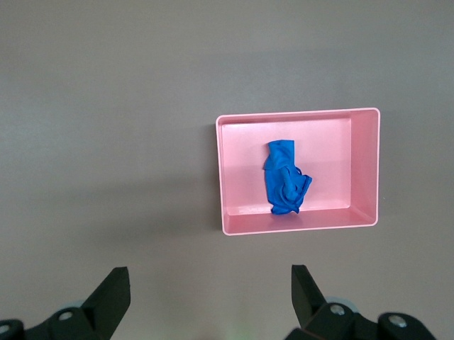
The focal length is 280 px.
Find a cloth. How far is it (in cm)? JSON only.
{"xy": [287, 185], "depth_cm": 57.1}
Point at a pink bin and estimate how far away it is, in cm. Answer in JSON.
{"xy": [336, 141], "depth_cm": 62.4}
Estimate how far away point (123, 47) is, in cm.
58.4
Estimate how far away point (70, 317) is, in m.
0.10
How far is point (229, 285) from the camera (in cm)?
67.0
